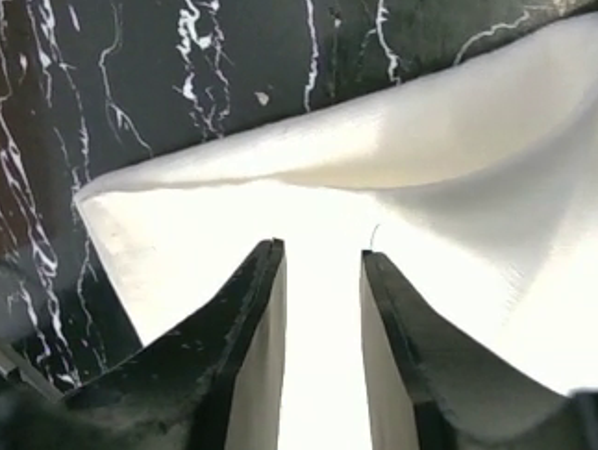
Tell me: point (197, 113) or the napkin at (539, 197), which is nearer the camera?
the napkin at (539, 197)

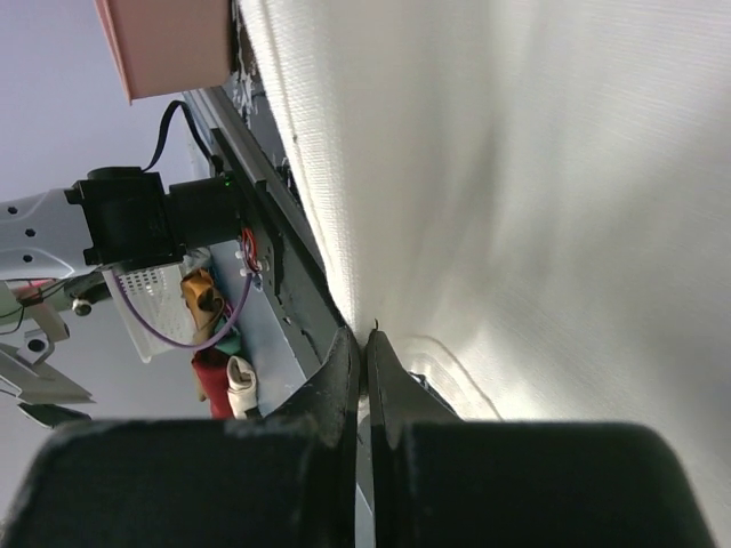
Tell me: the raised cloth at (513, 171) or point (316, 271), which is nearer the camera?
the raised cloth at (513, 171)

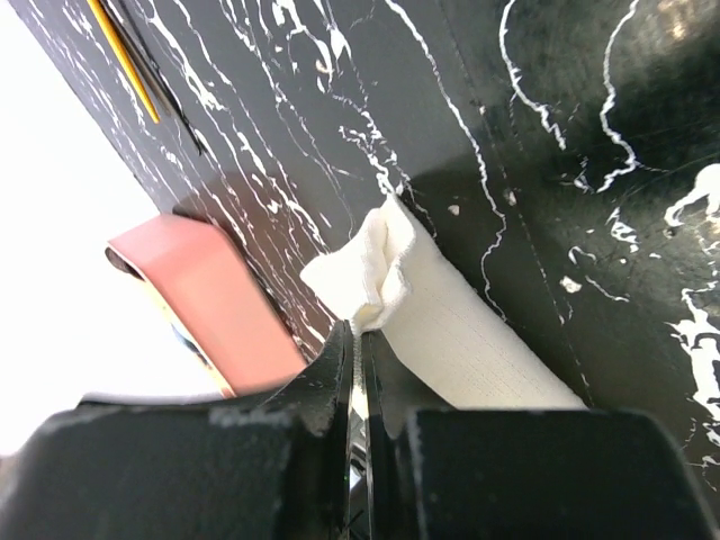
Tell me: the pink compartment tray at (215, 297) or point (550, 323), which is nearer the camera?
point (550, 323)

